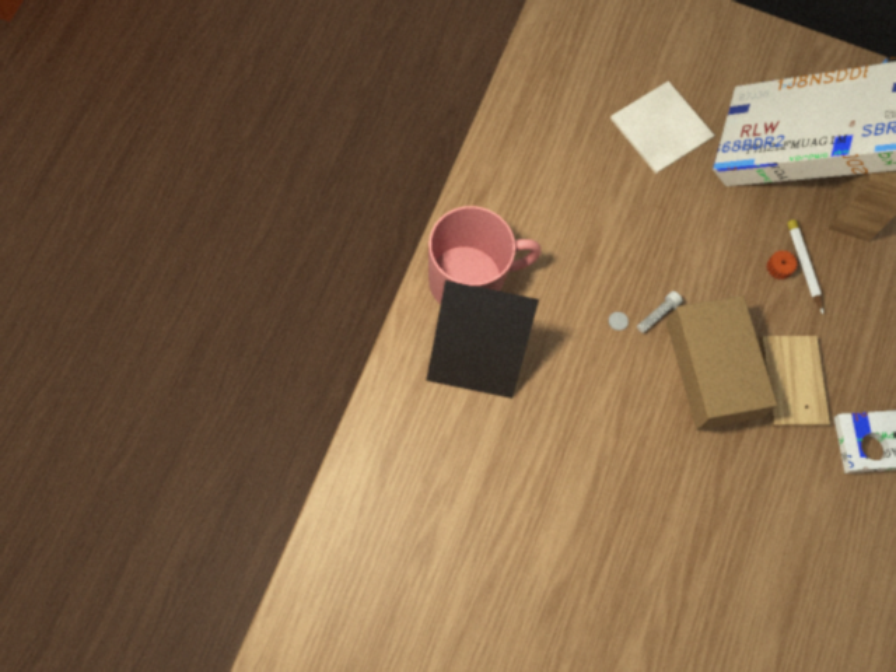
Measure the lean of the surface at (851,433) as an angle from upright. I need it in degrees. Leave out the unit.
89
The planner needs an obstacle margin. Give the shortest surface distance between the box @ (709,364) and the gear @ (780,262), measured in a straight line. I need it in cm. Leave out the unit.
6.0
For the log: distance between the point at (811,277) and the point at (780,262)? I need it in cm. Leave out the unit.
3.6
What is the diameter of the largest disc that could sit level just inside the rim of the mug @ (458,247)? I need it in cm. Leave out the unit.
7.7
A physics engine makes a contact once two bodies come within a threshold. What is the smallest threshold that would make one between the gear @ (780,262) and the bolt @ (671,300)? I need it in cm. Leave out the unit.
10.1
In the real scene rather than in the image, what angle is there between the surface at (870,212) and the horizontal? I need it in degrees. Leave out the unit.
90
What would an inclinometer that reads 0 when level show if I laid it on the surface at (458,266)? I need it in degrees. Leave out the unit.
0
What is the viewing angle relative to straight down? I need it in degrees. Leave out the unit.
20
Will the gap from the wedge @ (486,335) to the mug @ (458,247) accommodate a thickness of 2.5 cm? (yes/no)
no
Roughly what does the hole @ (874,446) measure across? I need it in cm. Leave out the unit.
2.8
